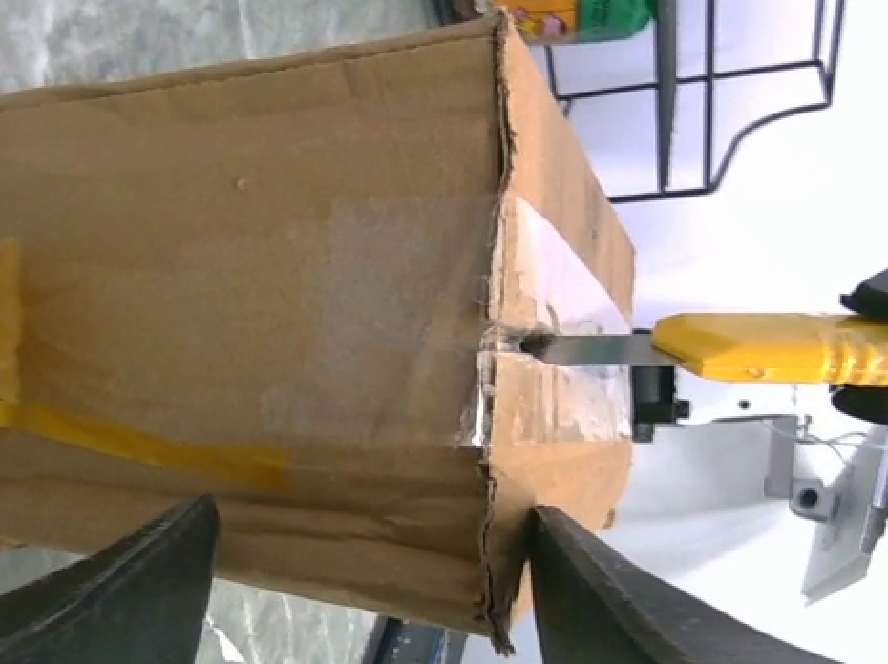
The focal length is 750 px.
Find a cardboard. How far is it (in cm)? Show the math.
Location: (258, 281)
Endpoints: (292, 592), (301, 56)
Span in pixels = sqrt((301 - 292)**2 + (592 - 56)**2) = 536 px
Physical span ~ 10.3 cm
Distance = focal length * physical span / span in pixels = 750 * 10.3 / 536 = 14.4 cm
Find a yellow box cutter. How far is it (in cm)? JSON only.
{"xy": [841, 350], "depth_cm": 13.3}
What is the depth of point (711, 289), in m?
0.860
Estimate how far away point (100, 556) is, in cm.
11.0
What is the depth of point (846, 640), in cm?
123.9
